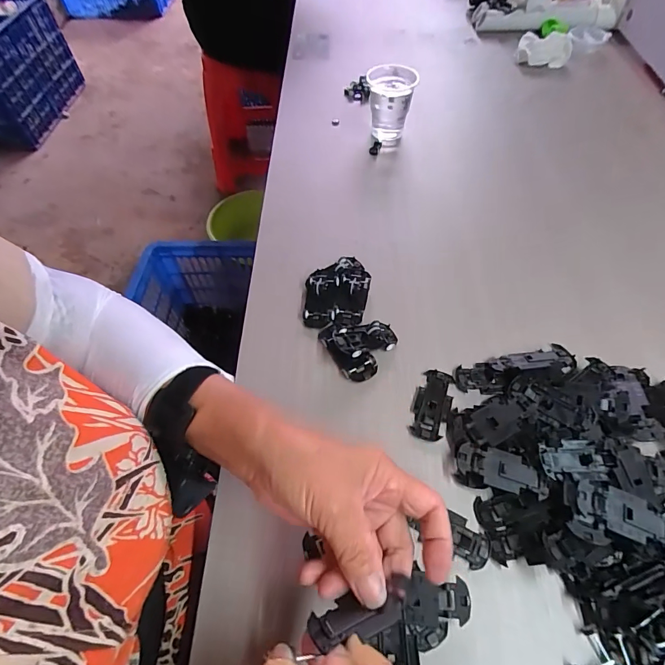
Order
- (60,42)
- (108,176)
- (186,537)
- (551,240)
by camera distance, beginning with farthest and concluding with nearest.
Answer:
(60,42), (108,176), (551,240), (186,537)

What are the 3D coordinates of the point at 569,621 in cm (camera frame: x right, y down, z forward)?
(15.7, 19.1, 26.3)

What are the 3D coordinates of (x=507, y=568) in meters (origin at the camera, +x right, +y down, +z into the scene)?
(0.122, 0.164, 0.277)

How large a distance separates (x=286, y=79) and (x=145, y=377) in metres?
0.62

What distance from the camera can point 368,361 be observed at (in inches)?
14.30

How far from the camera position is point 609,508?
0.886ft

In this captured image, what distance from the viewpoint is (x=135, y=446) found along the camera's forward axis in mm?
256

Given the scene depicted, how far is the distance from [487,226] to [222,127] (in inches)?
46.11

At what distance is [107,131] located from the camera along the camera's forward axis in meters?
1.92

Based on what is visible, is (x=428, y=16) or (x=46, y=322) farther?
(x=428, y=16)

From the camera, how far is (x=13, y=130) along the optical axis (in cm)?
173.9

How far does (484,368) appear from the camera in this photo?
358mm

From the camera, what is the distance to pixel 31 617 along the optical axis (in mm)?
174

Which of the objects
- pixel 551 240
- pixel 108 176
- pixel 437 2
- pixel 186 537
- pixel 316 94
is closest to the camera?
pixel 186 537

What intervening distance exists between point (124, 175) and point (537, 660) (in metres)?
1.97

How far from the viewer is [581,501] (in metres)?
0.27

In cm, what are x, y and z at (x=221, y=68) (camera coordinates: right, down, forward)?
(-36.2, -85.9, 129.7)

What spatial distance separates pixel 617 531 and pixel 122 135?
90.12 inches

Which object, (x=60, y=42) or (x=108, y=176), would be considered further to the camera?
(x=60, y=42)

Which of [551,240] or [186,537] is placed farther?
[551,240]

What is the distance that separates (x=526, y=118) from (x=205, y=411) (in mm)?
659

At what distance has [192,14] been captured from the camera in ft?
3.93

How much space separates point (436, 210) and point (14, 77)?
2.01 metres
